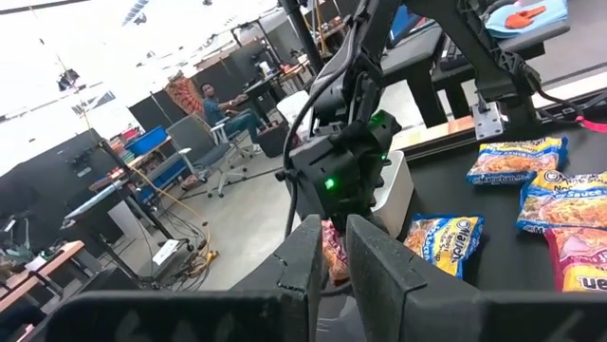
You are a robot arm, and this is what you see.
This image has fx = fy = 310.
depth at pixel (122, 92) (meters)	4.8
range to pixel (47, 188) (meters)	2.6
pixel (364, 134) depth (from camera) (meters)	0.3
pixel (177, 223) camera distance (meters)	3.8
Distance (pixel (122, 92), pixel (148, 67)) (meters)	0.6
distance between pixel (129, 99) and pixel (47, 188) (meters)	2.6
